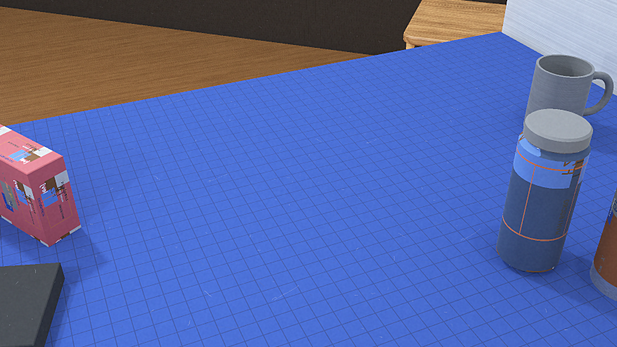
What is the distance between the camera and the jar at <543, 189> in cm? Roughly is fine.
56

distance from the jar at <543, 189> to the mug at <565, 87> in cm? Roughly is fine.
27

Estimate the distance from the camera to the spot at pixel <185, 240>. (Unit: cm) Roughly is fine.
67

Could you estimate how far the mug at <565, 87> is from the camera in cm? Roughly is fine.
78

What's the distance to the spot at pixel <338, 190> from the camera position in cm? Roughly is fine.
74

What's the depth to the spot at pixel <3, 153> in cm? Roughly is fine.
64

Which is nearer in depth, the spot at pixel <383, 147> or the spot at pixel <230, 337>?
spot at pixel <230, 337>

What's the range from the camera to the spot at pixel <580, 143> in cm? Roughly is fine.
54

